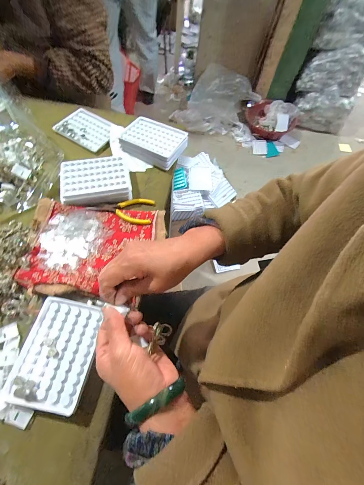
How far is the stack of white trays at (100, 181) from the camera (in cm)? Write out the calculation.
Edge pixels: (59, 185), (130, 178)
True span ≈ 13.8 cm
Apparent span = √((130 − 59)² + (185 − 178)²) = 71 px
Focal length ≈ 230 px
Depth = focal length × true span / apparent span = 230 × 13.8 / 71 = 44.7 cm
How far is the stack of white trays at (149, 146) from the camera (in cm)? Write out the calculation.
Edge pixels: (124, 128), (181, 153)
True span ≈ 13.9 cm
Apparent span = √((181 − 124)² + (153 − 128)²) = 62 px
Depth = focal length × true span / apparent span = 230 × 13.9 / 62 = 51.6 cm
